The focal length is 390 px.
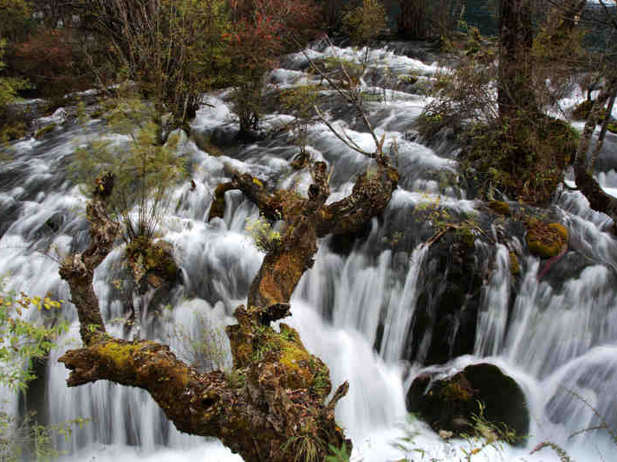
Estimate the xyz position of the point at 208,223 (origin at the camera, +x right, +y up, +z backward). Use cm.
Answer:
(-180, 13, -705)

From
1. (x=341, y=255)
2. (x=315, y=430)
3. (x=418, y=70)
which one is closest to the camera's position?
(x=315, y=430)

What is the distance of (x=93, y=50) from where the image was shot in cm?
1221

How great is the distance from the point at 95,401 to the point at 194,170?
492 centimetres

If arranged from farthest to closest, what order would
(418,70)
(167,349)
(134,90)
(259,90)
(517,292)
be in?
(418,70) > (259,90) > (134,90) > (517,292) > (167,349)

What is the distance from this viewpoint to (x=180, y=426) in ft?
9.97

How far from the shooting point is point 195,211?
7.29 meters

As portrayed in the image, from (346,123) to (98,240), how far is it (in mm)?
7456

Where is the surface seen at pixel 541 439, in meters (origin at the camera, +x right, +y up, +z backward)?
(2.64, -2.37, -4.29)

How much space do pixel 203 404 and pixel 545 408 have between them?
3.96 meters

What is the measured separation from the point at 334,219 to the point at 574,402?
3.66m

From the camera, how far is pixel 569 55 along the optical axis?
716 centimetres

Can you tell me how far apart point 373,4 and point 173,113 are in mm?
7214

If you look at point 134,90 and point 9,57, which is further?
point 9,57

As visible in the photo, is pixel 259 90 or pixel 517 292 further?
pixel 259 90

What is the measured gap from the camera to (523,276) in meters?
5.20

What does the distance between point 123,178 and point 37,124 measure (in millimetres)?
9165

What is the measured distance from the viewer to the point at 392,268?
5.73 meters

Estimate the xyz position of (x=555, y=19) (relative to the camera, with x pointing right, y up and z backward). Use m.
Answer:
(4.96, 4.26, -7.61)

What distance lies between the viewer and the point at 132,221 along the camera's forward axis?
6173mm

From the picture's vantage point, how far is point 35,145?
10.8 metres

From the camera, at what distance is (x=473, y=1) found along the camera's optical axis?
19.9m
